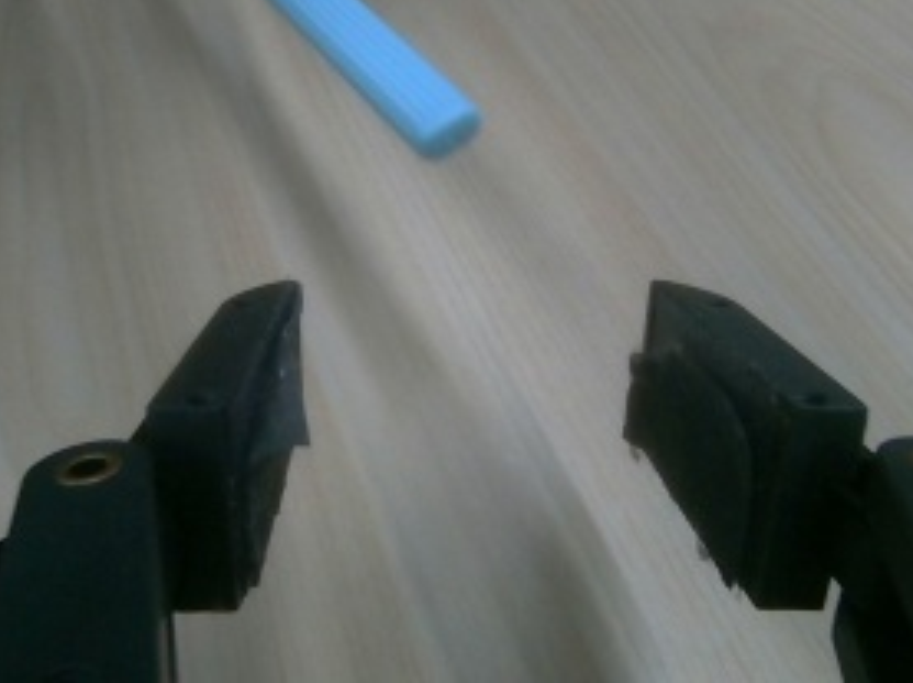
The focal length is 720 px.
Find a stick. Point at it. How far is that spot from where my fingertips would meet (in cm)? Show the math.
Where the fingertips would meet: at (464, 328), depth: about 11.2 cm
Stick: at (360, 37), depth: about 12.7 cm
Forward = object depth - fingertip depth = 12.7 - 11.2 = 1.5 cm
Right of the fingertips: about -1.7 cm
Down from the fingertips: about -5.1 cm
Total distance = sqrt(forward^2 + right^2 + down^2) = sqrt(1.5^2 + (-1.7)^2 + (-5.1)^2) = 5.6 cm
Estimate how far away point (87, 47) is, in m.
0.194
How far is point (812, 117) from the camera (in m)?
0.177
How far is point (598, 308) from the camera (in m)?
0.149
